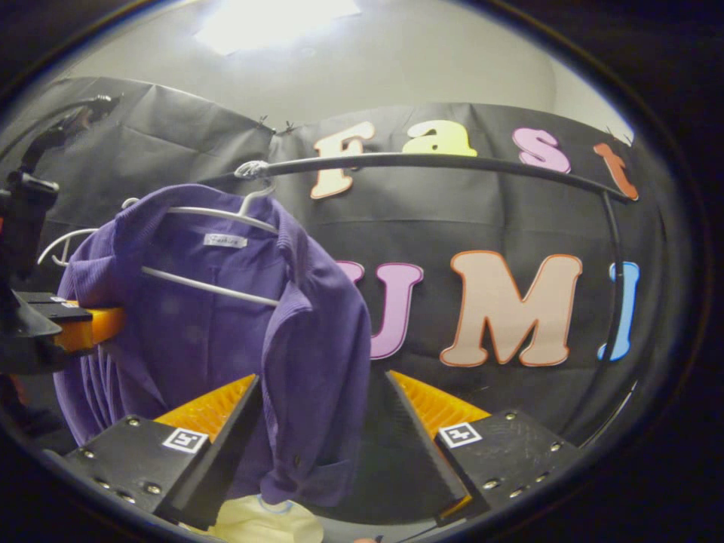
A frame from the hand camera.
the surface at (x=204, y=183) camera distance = 29.0 cm
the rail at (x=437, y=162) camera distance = 23.0 cm
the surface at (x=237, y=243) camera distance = 25.3 cm
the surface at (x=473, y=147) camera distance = 63.2 cm
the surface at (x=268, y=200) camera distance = 27.3 cm
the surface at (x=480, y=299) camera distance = 50.2 cm
